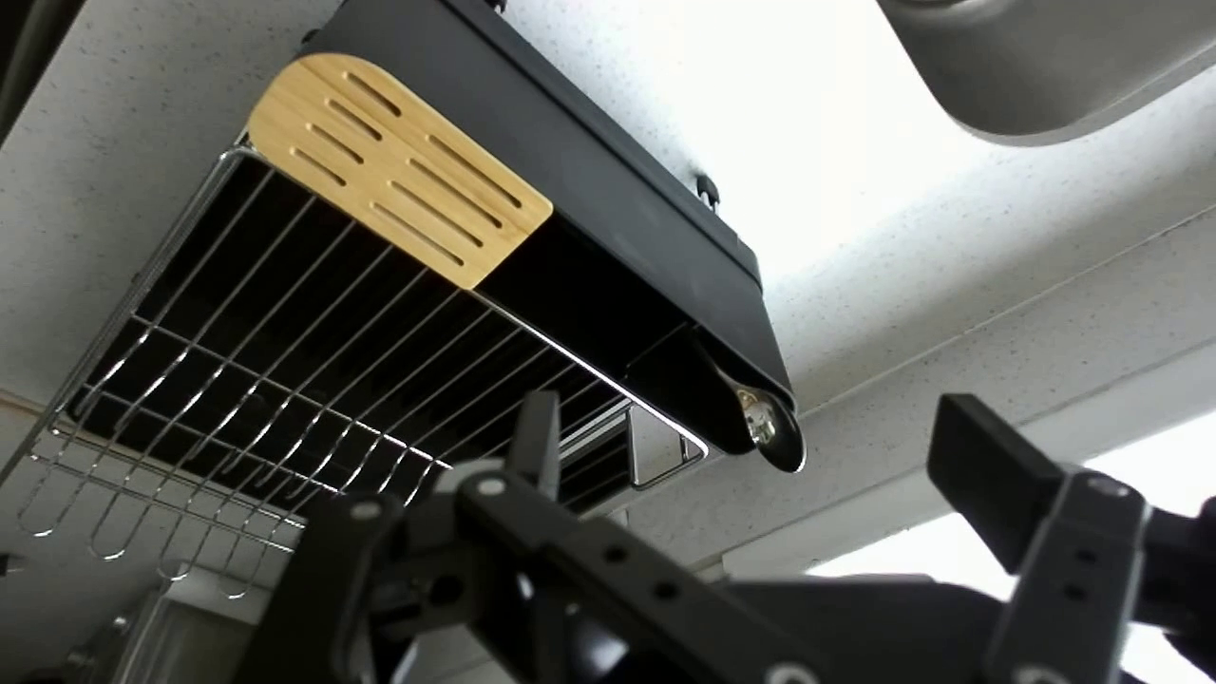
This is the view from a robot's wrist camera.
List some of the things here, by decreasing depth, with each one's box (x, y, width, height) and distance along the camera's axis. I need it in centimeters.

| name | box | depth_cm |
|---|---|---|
| stainless steel sink | [879, 0, 337, 144] | 53.5 |
| metal spoon | [701, 349, 106, 124] | 38.7 |
| wooden slotted board | [248, 53, 305, 236] | 26.5 |

